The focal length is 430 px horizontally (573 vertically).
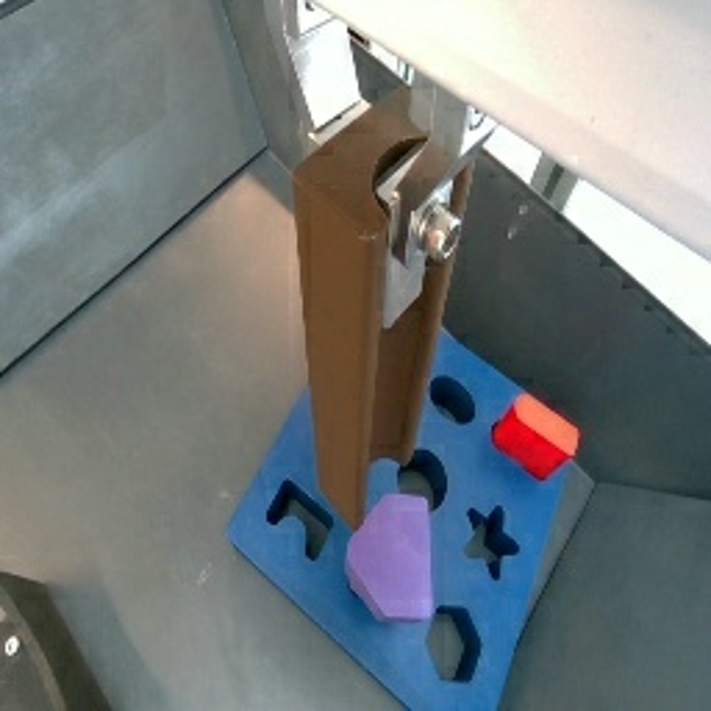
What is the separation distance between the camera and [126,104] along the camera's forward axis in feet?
1.572

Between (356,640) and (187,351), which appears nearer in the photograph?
(356,640)

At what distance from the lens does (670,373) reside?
33.9cm

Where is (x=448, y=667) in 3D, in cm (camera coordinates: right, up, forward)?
(8.6, -20.1, 36.8)

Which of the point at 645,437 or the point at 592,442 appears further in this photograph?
the point at 592,442

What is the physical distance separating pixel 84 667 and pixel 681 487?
1.687 feet

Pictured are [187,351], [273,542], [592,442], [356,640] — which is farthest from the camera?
[187,351]

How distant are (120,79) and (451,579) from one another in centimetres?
51.0

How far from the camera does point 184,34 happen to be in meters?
0.505

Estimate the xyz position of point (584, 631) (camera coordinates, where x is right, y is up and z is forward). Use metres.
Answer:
(0.192, -0.168, 0.348)

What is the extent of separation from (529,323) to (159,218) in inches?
16.48

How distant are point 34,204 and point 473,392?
18.28 inches

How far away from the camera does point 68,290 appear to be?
463 mm

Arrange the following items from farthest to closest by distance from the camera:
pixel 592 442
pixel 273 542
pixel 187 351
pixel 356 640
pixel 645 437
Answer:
1. pixel 187 351
2. pixel 592 442
3. pixel 645 437
4. pixel 273 542
5. pixel 356 640

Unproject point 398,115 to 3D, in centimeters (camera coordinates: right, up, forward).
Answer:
(1.4, 5.0, 12.0)

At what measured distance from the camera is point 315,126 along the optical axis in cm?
12.5

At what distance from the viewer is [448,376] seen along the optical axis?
413mm

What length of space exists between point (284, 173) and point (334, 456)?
437mm

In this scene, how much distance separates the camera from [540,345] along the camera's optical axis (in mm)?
422

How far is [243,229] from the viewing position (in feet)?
1.718

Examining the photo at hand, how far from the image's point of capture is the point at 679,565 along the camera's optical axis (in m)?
0.338

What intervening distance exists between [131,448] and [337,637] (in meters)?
0.244

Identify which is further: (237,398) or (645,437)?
(237,398)
